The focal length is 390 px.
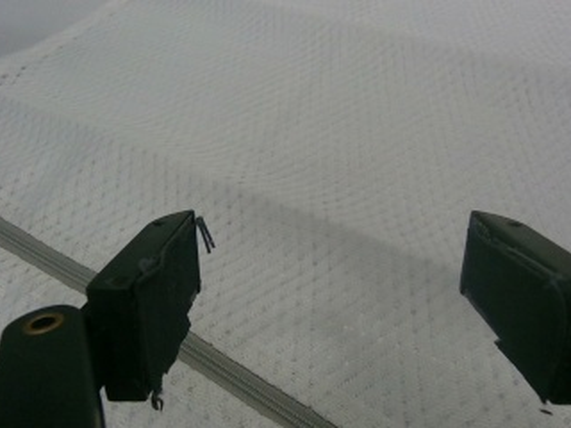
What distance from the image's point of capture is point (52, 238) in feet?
0.61

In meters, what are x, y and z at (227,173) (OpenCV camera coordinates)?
(-0.030, -0.021, 0.202)

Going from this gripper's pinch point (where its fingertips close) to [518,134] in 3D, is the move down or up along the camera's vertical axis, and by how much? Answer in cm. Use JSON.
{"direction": "up", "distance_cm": 5.0}

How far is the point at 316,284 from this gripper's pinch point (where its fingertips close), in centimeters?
5.9

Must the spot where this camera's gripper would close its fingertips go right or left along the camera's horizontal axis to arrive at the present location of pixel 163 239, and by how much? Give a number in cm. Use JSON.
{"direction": "left", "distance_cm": 3.9}

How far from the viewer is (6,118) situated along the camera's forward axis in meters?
0.24

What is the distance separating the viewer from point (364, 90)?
234 millimetres

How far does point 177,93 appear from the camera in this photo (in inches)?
9.58

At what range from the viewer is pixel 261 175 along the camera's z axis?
200 millimetres

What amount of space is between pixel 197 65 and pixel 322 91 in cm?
8.8

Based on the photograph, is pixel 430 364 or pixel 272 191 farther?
pixel 272 191

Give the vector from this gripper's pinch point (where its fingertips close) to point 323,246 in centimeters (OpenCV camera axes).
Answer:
(0.5, 0.9, 6.4)

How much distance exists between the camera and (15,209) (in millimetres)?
197

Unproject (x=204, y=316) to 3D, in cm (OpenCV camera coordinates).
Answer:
(-3.3, 4.2, 15.9)

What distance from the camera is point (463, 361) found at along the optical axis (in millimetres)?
146

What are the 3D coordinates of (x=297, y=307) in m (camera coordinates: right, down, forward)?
(0.005, 0.039, 0.161)

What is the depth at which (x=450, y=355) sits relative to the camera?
147mm

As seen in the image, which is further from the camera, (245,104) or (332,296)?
(245,104)

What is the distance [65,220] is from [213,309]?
0.300ft

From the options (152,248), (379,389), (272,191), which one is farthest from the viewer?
(272,191)

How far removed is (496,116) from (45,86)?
0.28 metres

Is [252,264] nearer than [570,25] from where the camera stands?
Yes

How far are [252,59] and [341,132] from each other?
9.0 centimetres

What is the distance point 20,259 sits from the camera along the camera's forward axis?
18.1 centimetres

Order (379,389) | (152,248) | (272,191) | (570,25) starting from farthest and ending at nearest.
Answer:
1. (570,25)
2. (272,191)
3. (379,389)
4. (152,248)

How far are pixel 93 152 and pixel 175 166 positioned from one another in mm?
50

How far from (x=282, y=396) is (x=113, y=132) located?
0.17m
